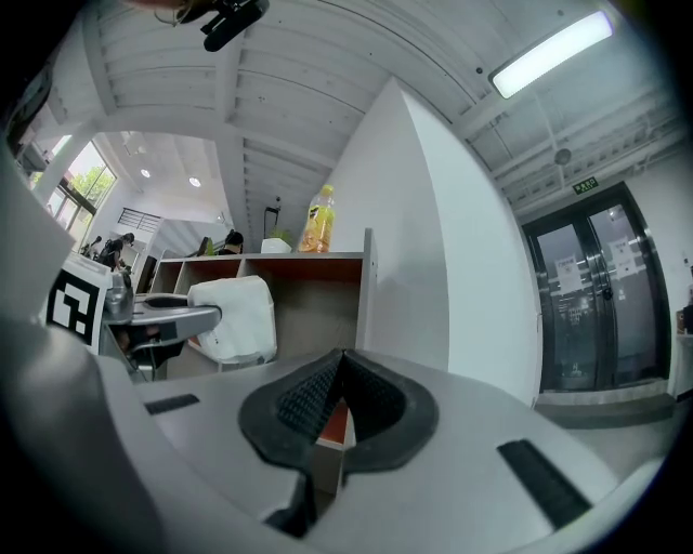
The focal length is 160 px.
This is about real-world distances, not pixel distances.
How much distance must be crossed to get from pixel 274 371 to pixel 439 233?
1.055 feet

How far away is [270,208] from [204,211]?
379.5 cm

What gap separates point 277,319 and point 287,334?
1.90 inches

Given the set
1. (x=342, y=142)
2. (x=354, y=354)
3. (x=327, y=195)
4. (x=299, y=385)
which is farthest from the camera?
(x=342, y=142)

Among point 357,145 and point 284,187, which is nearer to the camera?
point 357,145

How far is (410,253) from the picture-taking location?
13.27 inches

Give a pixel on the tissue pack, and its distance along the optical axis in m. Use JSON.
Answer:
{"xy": [232, 319], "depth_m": 0.174}

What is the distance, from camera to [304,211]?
260.1cm

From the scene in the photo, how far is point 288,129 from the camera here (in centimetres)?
128.3

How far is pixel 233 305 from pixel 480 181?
113.5 cm

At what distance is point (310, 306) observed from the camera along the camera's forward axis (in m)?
0.377

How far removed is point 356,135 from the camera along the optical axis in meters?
1.147

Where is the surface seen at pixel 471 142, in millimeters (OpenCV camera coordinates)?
(1193, -1254, 1086)

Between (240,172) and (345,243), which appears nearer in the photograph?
(345,243)

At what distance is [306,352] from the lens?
0.342 meters

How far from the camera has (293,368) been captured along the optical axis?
0.266ft

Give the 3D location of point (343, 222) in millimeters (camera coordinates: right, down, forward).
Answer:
(-17, -258, 814)

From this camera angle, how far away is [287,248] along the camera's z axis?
1.157 feet
